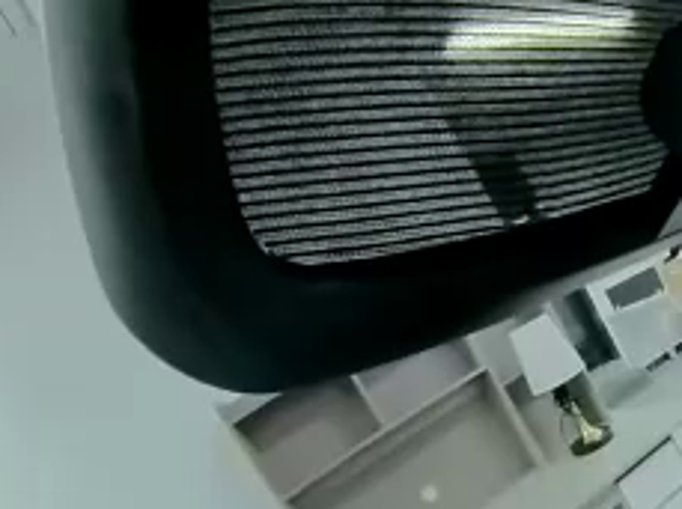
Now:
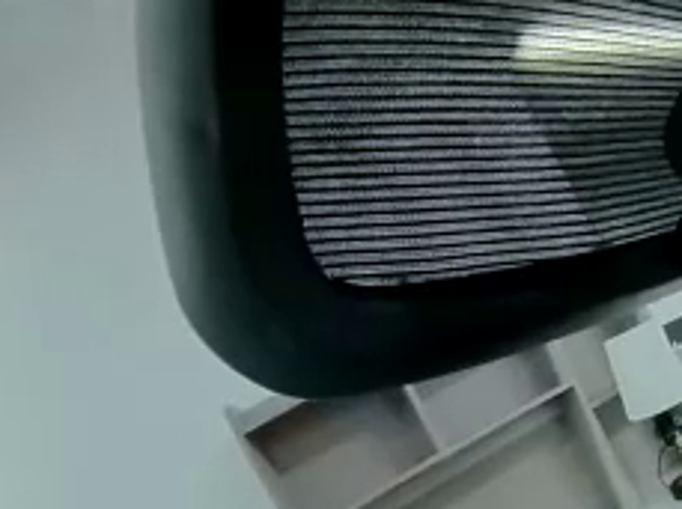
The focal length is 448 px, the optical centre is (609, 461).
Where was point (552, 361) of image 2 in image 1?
[471, 349]
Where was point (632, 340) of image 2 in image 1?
[531, 327]
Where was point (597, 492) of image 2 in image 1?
[514, 453]
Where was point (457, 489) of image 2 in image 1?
[401, 455]
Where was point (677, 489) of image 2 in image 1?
[576, 448]
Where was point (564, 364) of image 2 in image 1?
[479, 351]
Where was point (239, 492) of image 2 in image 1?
[226, 470]
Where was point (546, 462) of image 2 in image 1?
[472, 430]
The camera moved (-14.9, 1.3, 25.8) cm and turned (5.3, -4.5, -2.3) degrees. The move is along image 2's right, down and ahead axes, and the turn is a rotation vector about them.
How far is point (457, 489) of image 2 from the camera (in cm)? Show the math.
In image 1: (401, 455)
Lens distortion: too large to triangulate
Estimated depth ≈ 94.2 cm
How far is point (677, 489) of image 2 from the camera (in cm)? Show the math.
In image 1: (576, 448)
Lens distortion: small
Corrected for the turn = (576, 448) rotated by (-5.3, 4.5, 2.3) degrees = (611, 489)
Shift in x = 611 − 677 = -66 px
Pixels from centre = 611 − 609 = 2 px
Depth = (focal length × move right − pixels from centre × move ahead) / shift = (448 × (-14.9) − 2 × 25.8) / (-66) = (-6675.2 − 51.6) / (-66) = -6726.8 / (-66) = 101.9 cm
